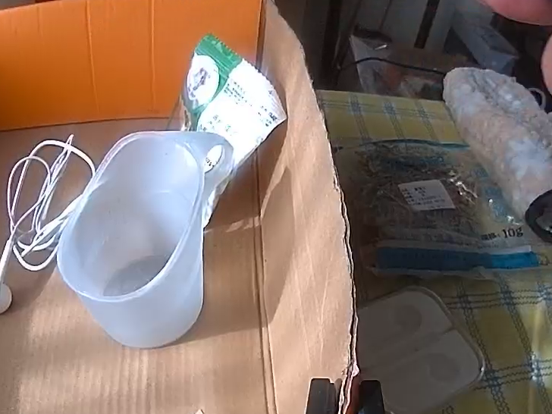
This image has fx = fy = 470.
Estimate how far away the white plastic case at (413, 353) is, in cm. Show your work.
Actual span ~ 5.8 cm
Edge pixels: (376, 299), (447, 402)
Apparent span = sqrt((447 - 376)**2 + (402 - 299)**2) = 125 px
Distance = focal length * actual span / apparent span = 470 * 5.8 / 125 = 21.8 cm
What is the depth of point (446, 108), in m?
0.382
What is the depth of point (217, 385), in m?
0.188
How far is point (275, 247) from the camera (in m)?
0.210
